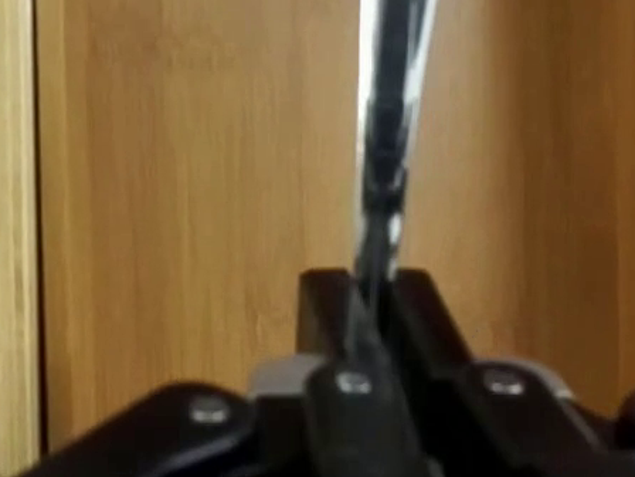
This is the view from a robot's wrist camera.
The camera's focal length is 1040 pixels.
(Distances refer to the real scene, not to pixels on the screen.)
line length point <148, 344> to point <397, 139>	136 mm
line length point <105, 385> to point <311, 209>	73 mm
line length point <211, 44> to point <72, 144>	46 mm
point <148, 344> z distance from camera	273 mm
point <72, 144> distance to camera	264 mm
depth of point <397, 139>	157 mm
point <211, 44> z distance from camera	276 mm
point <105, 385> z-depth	270 mm
